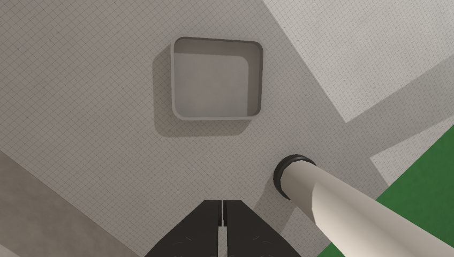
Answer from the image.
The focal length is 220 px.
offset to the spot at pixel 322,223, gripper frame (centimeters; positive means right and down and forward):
[+13.1, +13.9, +14.2]
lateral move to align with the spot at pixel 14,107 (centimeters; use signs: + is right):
-30.6
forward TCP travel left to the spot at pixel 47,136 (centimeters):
23.1
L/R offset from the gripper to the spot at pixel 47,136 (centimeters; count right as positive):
-27.1
